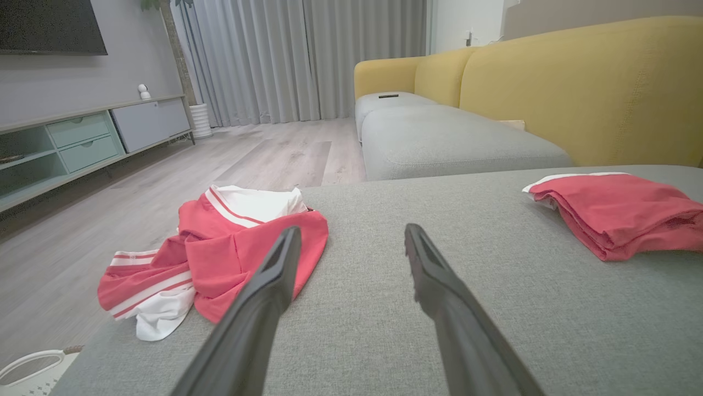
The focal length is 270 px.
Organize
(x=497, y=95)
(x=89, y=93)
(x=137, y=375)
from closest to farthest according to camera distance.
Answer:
(x=137, y=375), (x=497, y=95), (x=89, y=93)

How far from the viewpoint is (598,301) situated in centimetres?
23.7

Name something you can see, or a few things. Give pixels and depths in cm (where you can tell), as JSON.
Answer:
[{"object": "dark television", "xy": [49, 24]}, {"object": "low media cabinet", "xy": [82, 137], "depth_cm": 161.2}]

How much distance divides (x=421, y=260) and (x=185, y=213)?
32.6 cm

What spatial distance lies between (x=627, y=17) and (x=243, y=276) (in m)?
1.456

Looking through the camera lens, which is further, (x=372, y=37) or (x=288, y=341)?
(x=372, y=37)

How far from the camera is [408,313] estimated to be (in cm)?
24.6

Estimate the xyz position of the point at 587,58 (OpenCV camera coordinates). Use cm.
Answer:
(68.1, -43.6, 73.7)

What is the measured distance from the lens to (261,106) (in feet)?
12.445

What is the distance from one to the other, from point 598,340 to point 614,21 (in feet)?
4.374

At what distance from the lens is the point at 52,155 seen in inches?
57.31

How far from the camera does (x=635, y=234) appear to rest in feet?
0.861

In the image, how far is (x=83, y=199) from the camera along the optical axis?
5.420 feet

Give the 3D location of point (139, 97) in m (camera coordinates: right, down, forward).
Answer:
(-2.099, -1.115, 2.573)

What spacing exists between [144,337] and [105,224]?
4.945 feet

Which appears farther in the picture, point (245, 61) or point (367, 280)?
point (245, 61)

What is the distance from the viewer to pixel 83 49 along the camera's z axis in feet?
6.168

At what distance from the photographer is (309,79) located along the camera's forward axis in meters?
3.644
